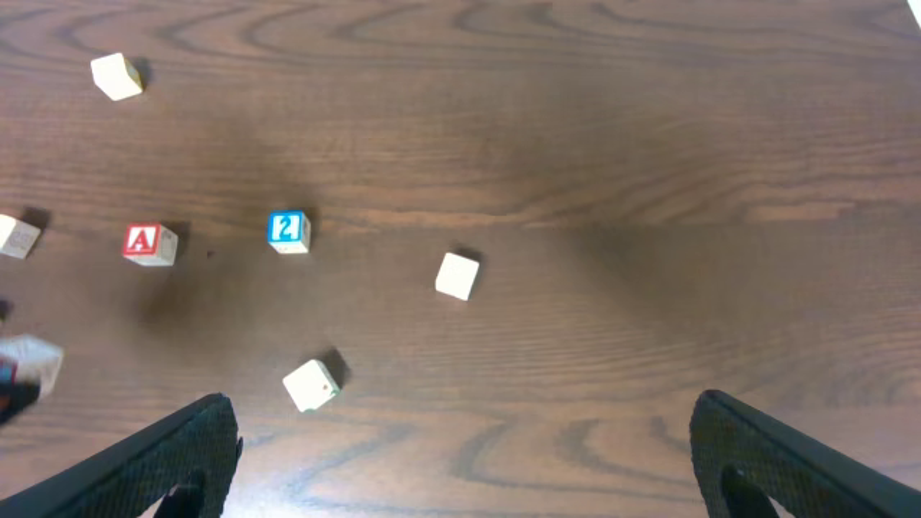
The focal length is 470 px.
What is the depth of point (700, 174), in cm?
48.3
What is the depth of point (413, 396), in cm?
40.6
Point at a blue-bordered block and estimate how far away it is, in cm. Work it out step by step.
Pixel: (289, 223)
Edge pixels: (268, 231), (310, 231)
Size in the image = 310 - 268 = 42 px
True size ≈ 3.6 cm
Depth = focal length × true size / size in the image = 470 × 3.6 / 42 = 40.3 cm
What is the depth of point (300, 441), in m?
0.392
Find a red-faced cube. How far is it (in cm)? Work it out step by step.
Pixel: (151, 242)
Edge pixels: (150, 223), (150, 265)
Size in the image = 265 - 223 = 42 px
True size ≈ 3.7 cm
Depth = focal length × true size / size in the image = 470 × 3.7 / 42 = 41.4 cm
